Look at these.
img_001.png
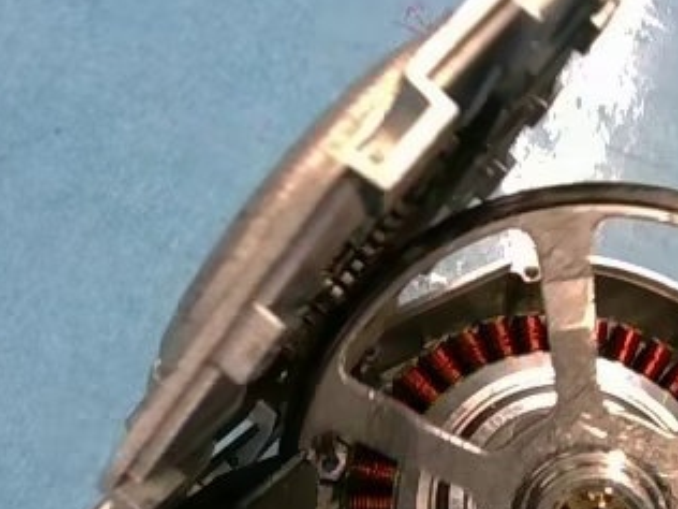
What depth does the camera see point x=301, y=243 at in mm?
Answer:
79
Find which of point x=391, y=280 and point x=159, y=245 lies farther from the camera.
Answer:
point x=159, y=245
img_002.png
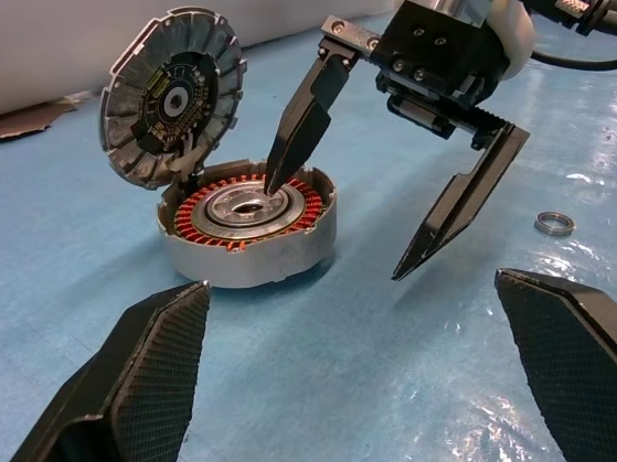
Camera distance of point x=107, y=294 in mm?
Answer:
219
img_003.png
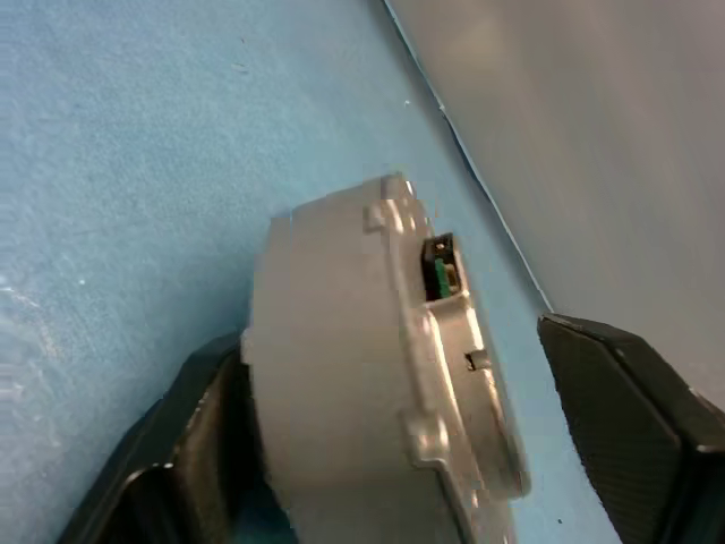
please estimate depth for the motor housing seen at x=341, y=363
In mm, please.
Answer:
71
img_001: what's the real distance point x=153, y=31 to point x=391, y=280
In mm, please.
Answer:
119
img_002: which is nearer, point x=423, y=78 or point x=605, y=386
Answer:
point x=605, y=386
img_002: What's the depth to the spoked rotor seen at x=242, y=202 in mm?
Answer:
234
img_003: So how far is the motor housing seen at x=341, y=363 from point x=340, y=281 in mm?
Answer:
14
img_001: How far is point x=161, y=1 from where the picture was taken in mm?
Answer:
209
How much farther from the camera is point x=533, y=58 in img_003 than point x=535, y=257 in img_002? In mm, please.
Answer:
207
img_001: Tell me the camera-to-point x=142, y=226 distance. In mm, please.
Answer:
187
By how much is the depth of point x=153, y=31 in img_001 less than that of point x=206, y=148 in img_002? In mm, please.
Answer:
43
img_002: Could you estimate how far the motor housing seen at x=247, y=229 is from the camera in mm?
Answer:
213
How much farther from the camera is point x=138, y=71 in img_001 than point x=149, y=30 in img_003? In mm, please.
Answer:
66
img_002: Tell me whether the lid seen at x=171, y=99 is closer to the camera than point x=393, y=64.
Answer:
no
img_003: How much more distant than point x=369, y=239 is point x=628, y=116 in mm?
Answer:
339
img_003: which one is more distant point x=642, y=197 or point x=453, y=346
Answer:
point x=642, y=197
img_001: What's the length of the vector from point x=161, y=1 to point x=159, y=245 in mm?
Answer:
61
